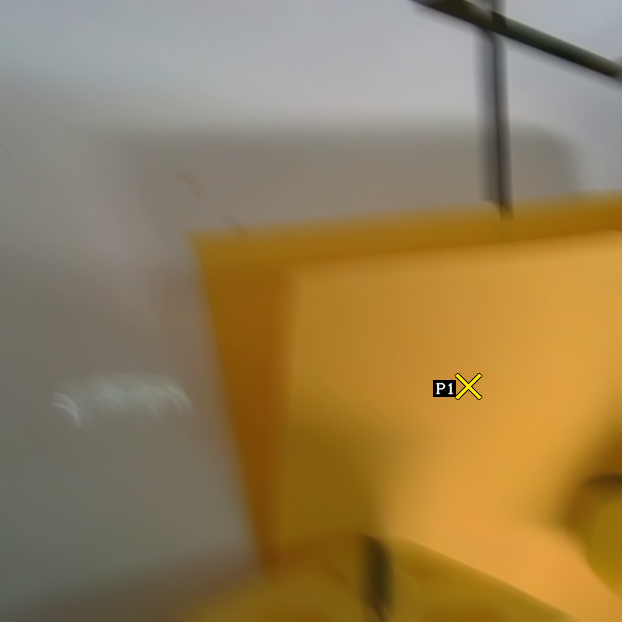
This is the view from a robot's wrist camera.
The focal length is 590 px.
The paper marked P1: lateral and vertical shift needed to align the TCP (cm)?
right by 1.4 cm / up by 2.7 cm
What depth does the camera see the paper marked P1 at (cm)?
9.3 cm
